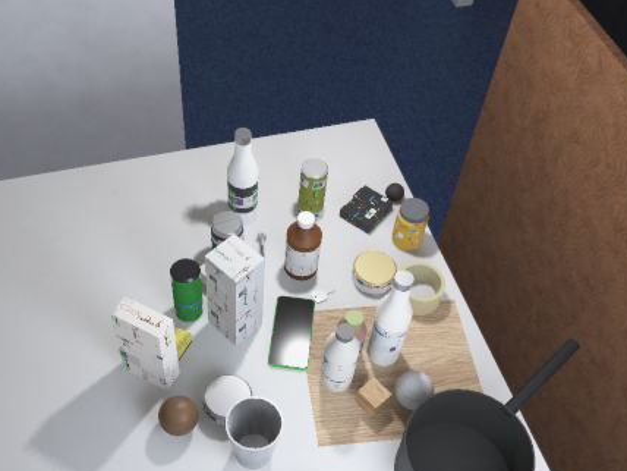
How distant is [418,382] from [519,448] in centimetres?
18.8

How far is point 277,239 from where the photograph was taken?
155.0cm

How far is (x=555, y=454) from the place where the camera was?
185.6 centimetres

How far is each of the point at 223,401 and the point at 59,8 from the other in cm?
123.7

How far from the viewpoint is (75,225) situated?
1534 mm

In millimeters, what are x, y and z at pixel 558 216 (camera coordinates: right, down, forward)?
(519, -40, 1662)

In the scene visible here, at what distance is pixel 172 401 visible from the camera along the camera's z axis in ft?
4.079

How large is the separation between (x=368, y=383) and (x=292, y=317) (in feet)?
0.654

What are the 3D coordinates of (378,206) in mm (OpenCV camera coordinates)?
(133, -60, 1592)

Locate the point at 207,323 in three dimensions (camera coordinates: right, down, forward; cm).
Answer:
(-19.7, 16.3, 141.5)

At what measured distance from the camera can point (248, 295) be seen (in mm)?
1299

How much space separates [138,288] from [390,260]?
0.487m

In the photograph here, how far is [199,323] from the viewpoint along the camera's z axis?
4.638 ft

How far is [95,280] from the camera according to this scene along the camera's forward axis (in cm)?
145.4

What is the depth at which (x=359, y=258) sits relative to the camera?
4.895 ft

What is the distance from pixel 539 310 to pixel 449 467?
646 mm

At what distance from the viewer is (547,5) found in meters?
1.568
